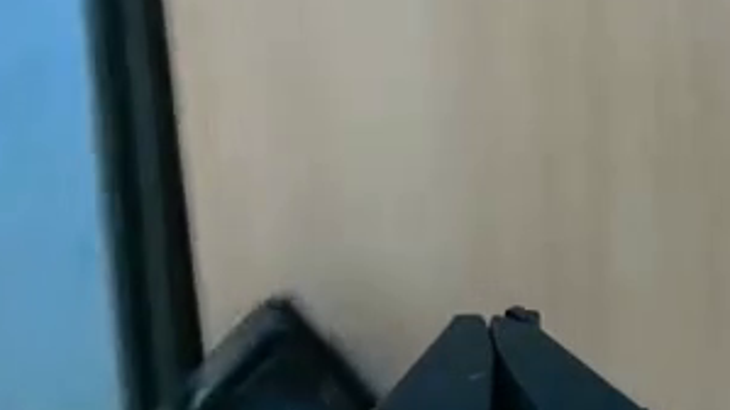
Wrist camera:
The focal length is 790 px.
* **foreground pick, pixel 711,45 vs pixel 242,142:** Pixel 711,45.
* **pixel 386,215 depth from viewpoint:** 6.4 inches.
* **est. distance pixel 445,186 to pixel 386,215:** 0.6 inches.
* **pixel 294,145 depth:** 6.6 inches.
